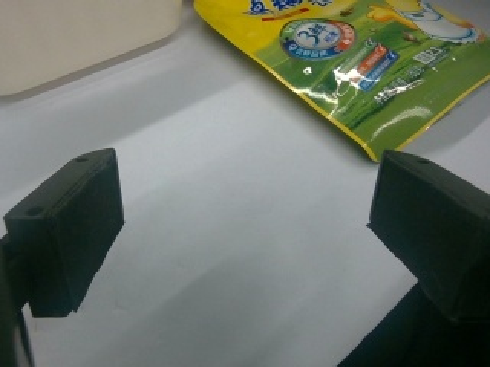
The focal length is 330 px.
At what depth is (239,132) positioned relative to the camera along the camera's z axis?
0.564ft

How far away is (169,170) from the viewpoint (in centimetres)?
15.4

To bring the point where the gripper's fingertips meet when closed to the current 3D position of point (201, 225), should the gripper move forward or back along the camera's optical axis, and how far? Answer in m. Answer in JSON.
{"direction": "forward", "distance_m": 0.031}

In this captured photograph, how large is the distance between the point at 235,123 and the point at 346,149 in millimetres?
58

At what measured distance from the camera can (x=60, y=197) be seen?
0.230 feet

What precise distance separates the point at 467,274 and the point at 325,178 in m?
0.091

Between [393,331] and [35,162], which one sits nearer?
[393,331]

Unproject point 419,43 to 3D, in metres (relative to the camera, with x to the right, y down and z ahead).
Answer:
(0.095, -0.077, 0.187)

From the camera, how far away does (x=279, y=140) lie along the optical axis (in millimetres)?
170

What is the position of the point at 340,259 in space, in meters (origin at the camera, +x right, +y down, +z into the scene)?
(0.038, 0.030, 0.135)

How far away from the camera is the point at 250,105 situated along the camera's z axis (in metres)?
0.183

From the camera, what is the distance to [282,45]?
0.633 feet

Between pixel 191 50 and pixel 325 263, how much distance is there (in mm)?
155

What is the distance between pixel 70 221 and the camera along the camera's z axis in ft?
0.235

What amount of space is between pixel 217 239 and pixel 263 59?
0.111 meters

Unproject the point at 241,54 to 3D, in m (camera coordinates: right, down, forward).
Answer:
(-0.003, -0.082, 0.211)

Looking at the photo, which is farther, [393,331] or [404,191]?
[393,331]

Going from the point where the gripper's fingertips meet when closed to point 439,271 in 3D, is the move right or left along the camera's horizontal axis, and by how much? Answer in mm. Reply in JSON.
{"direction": "right", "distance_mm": 45}

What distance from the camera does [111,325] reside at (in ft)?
0.373

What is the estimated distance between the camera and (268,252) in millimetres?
134

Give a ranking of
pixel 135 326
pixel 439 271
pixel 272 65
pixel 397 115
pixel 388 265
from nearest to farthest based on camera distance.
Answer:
pixel 439 271
pixel 135 326
pixel 388 265
pixel 397 115
pixel 272 65

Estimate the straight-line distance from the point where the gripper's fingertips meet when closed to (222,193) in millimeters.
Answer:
43

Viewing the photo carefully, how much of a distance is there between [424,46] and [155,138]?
15.3 centimetres

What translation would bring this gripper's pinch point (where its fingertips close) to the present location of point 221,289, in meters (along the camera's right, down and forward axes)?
(-0.008, 0.044, 0.016)

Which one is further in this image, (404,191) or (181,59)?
(181,59)

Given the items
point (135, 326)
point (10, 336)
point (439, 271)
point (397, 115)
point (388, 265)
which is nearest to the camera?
point (10, 336)

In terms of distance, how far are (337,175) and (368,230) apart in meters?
0.030
